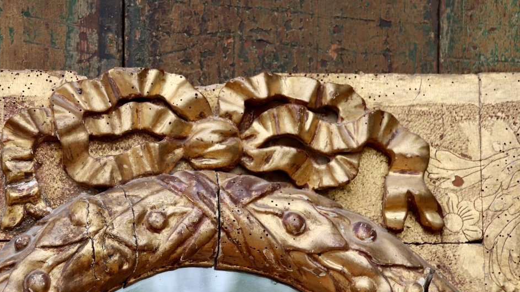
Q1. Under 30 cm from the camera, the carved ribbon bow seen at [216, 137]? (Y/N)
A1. N

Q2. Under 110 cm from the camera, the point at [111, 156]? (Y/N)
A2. Y

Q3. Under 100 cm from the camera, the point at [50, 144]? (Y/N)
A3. Y

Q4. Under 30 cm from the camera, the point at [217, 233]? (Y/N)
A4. N

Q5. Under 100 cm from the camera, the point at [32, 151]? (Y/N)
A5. Y

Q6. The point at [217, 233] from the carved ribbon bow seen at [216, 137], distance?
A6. approximately 5.8 cm

